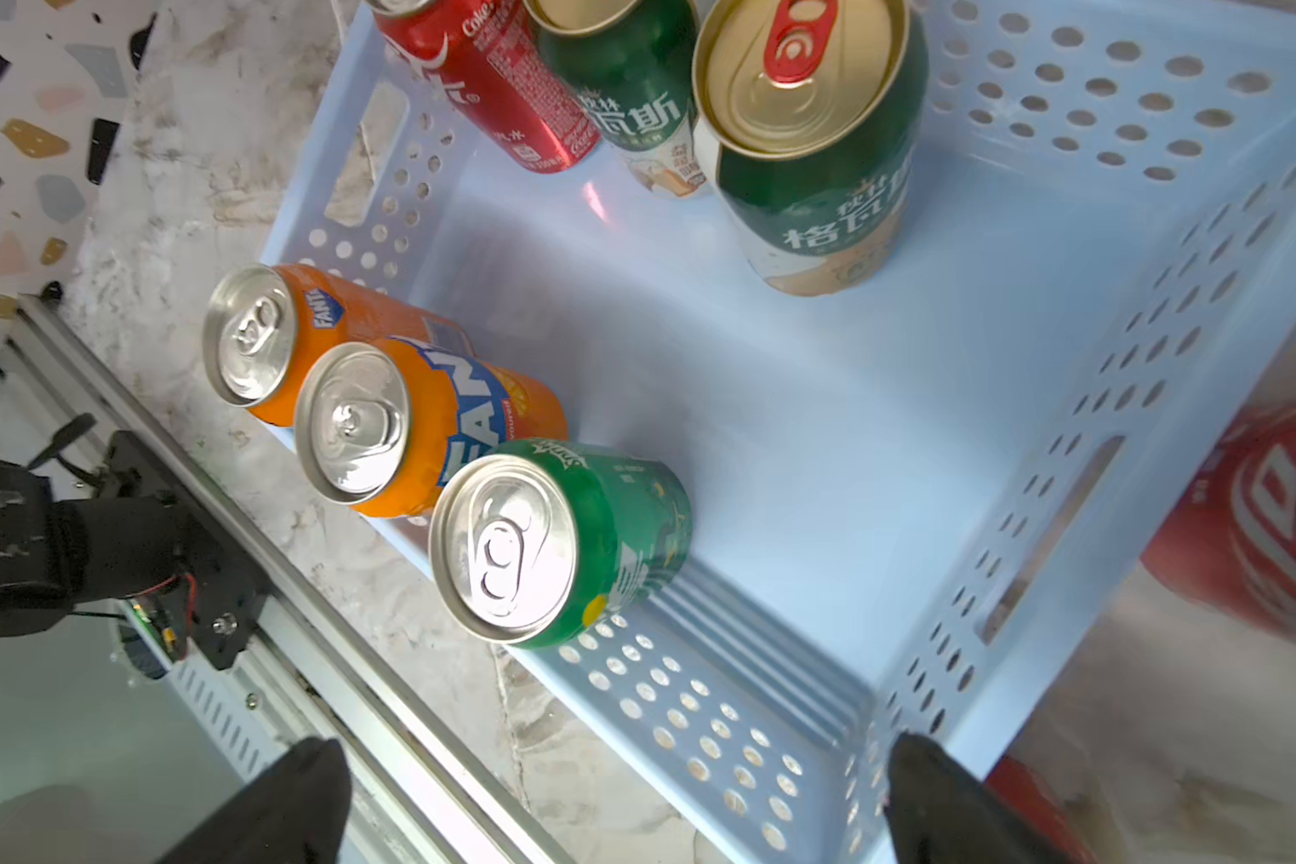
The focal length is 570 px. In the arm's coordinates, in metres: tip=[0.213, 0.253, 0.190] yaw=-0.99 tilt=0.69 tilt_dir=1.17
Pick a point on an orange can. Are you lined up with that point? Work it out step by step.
Orange can: at (404, 408)
Spot straight below the gripper: (784, 601)
Error right in the image ~ -0.105 m
Error up in the image ~ 0.069 m
Image right, in the arm's axes = (cos(yaw), sin(yaw)) = (cos(-0.99), sin(-0.99)) = (0.549, -0.836)
Image up, in the arm's axes = (-sin(yaw), cos(yaw)) = (0.836, 0.549)
Move = error right * image right + error up * image up = -0.105 * (0.549, -0.836) + 0.069 * (0.836, 0.549) = (0.000, 0.126) m
Target = tip + move = (0.213, 0.253) + (0.000, 0.126) = (0.213, 0.379) m
Length of the move = sqrt(0.000**2 + 0.126**2) = 0.126 m
Lined up (within 0.02 m)? 0.126 >= 0.02, so no
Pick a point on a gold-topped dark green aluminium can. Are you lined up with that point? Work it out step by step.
Gold-topped dark green aluminium can: at (813, 56)
Spot straight below the gripper: (784, 601)
Error right in the image ~ 0.028 m
Error up in the image ~ 0.147 m
Image right, in the arm's axes = (cos(yaw), sin(yaw)) = (cos(-0.99), sin(-0.99)) = (0.549, -0.836)
Image up, in the arm's axes = (-sin(yaw), cos(yaw)) = (0.836, 0.549)
Move = error right * image right + error up * image up = 0.028 * (0.549, -0.836) + 0.147 * (0.836, 0.549) = (0.138, 0.057) m
Target = tip + move = (0.213, 0.253) + (0.138, 0.057) = (0.351, 0.310) m
Length of the move = sqrt(0.138**2 + 0.057**2) = 0.149 m
Lined up (within 0.02 m)? 0.149 >= 0.02, so no
